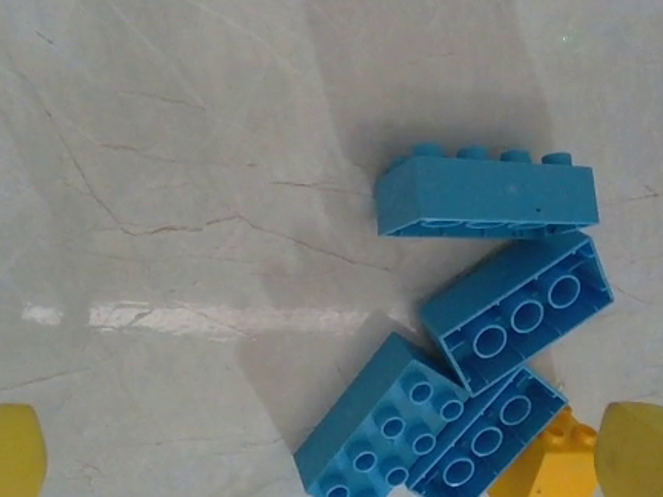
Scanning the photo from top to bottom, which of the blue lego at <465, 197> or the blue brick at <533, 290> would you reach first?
the blue lego

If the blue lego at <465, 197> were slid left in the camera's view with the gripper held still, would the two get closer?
yes

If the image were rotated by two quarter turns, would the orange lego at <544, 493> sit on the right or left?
left

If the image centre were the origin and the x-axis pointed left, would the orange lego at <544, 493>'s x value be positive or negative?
negative

